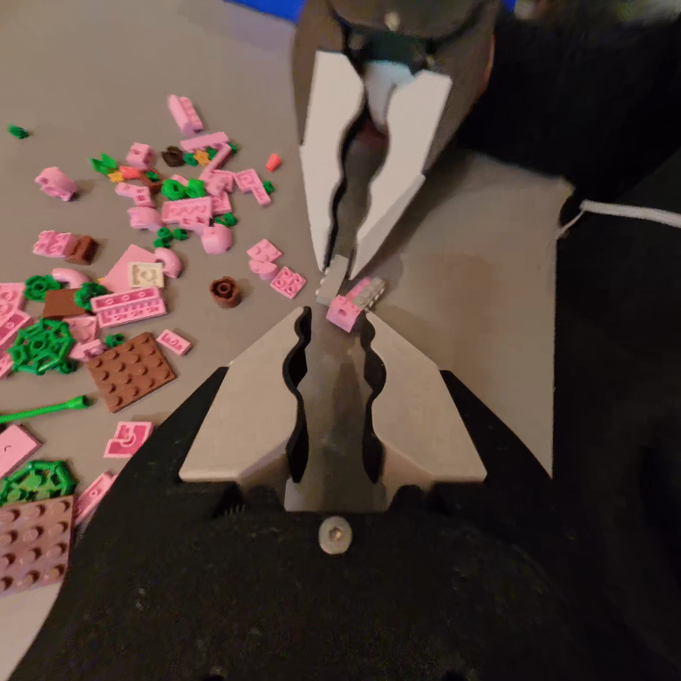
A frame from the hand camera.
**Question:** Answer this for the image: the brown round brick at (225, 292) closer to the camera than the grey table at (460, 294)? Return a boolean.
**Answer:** True

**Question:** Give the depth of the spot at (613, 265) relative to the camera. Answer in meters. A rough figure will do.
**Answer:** I'd say 0.19 meters.

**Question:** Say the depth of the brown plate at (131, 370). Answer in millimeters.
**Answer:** Its depth is about 149 millimeters.

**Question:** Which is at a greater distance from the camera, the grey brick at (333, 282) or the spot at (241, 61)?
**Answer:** The spot at (241, 61) is the more distant one.

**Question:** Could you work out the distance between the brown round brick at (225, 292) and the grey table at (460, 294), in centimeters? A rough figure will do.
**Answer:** Roughly 15 centimeters in a straight line.

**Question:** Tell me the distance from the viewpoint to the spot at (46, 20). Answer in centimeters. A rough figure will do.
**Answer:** Estimated at 25 centimeters.

